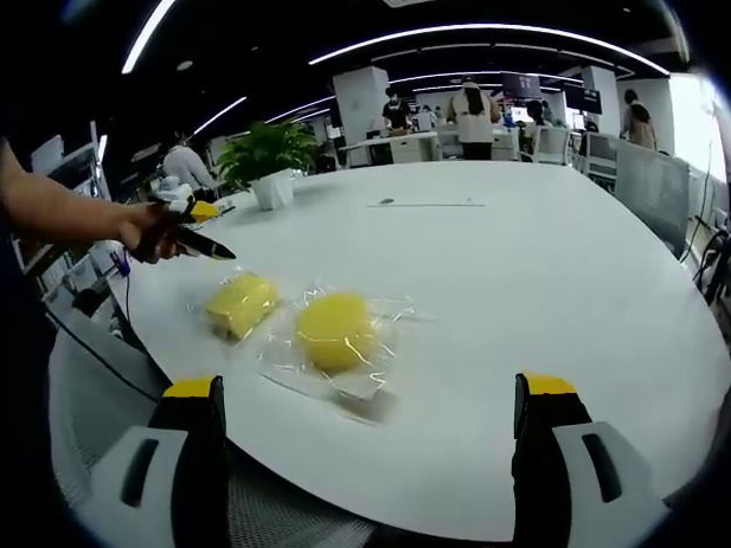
In terms of distance to the camera, which is greater: pixel (x=166, y=191) or pixel (x=406, y=137)? Answer in a sentence. Answer: Of the two, pixel (x=166, y=191) and pixel (x=406, y=137), the farther is pixel (x=406, y=137).
Farther one, pixel (x=154, y=284) or pixel (x=442, y=104)? Answer in a sentence. Answer: Given pixel (x=154, y=284) and pixel (x=442, y=104), the farther one from the lens is pixel (x=442, y=104).
Please identify which of pixel (x=518, y=414) and pixel (x=325, y=223) is nearest the camera. Answer in a sentence. Answer: Pixel (x=518, y=414) and pixel (x=325, y=223) differ in depth, and the closer of them is pixel (x=518, y=414).
Distance of pixel (x=462, y=417) from the lens? Answer in a sentence. Answer: The range from the camera to pixel (x=462, y=417) is 166 millimeters.
What's the spatial distance between pixel (x=518, y=414) and pixel (x=154, y=284)? Answer in a sentence. Answer: As the crow flies, pixel (x=518, y=414) to pixel (x=154, y=284) is 833 millimeters.
